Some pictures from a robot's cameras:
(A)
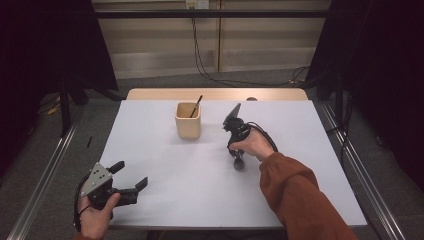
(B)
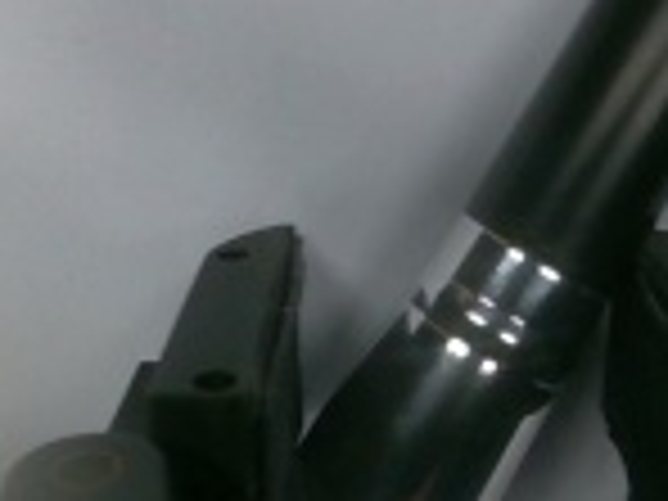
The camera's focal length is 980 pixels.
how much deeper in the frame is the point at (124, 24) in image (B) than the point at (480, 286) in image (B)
2.3 cm
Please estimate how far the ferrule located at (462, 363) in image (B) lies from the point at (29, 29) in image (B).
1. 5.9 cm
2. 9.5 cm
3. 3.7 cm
1.
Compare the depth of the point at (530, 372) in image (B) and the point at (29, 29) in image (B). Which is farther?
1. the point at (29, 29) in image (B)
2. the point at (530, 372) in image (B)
1.
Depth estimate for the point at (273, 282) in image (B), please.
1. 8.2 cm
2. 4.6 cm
1.
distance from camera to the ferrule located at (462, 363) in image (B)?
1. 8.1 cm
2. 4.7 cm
1.
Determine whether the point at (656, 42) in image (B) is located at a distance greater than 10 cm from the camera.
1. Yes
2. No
2.
